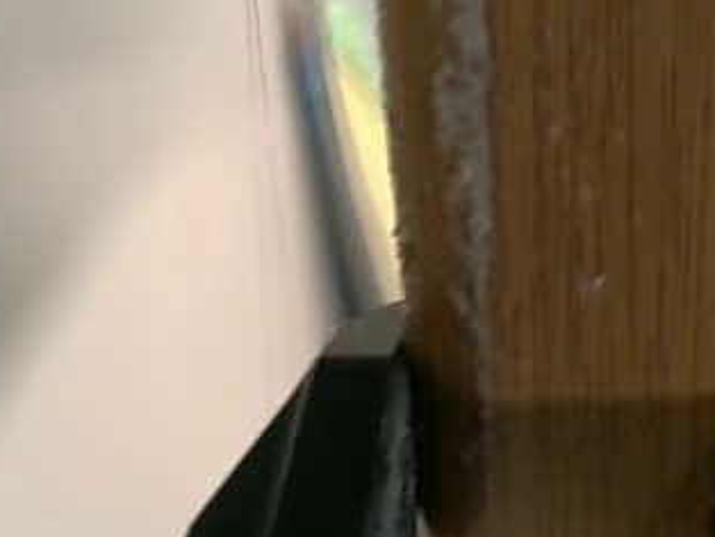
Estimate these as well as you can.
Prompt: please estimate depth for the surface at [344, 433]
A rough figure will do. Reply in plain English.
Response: About 7 centimetres from the camera.

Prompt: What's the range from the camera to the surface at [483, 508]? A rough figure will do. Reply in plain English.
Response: Roughly 8 centimetres from the viewpoint.

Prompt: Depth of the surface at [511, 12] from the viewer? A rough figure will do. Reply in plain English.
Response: Roughly 6 centimetres from the viewpoint.

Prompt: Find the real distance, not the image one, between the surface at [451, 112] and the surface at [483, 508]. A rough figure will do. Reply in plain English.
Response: That's roughly 4 centimetres.

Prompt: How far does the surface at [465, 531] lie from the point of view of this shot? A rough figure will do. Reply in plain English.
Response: Around 8 centimetres.

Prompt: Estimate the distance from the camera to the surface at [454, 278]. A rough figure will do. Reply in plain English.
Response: Somewhere near 7 centimetres.

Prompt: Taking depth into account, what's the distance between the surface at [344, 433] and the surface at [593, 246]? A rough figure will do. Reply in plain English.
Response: Just about 2 centimetres.

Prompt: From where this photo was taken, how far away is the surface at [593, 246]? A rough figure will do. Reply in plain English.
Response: Somewhere near 7 centimetres.

